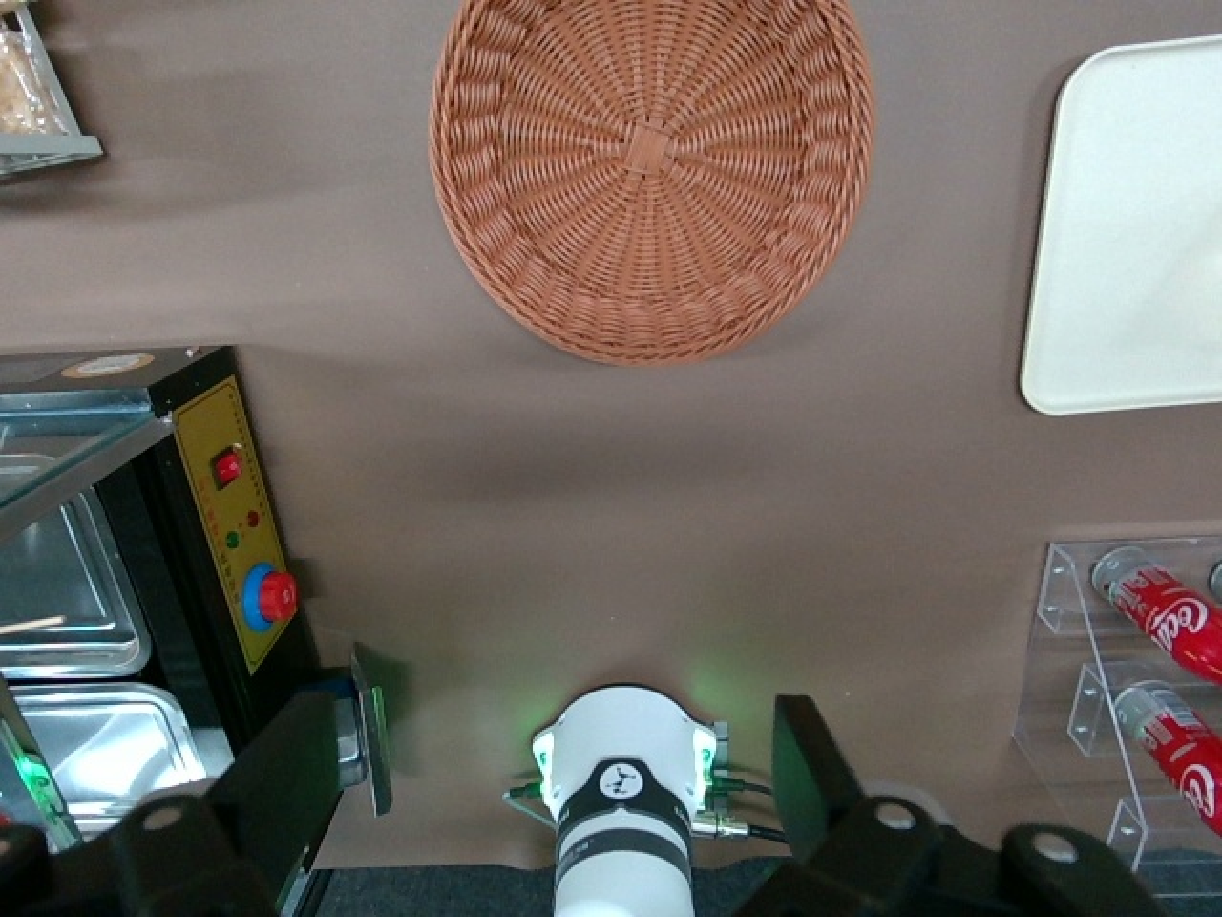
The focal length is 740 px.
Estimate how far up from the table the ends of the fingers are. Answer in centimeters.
46.1
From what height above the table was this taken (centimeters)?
58.7
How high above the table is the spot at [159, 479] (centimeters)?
13.8
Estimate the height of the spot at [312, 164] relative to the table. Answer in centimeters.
0.0
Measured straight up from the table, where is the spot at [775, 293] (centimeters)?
4.5
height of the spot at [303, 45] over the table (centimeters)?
0.0
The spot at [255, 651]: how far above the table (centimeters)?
10.2
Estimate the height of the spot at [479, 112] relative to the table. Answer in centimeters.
2.9
